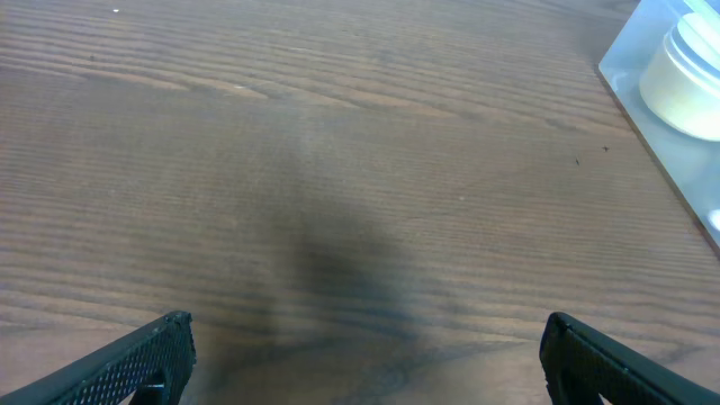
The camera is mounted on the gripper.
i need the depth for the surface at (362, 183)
25.6 cm
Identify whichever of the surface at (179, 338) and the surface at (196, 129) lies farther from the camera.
The surface at (196, 129)
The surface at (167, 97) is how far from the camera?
27.3 cm
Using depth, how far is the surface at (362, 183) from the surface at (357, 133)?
4.8 cm
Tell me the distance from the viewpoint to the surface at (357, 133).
28.2 cm
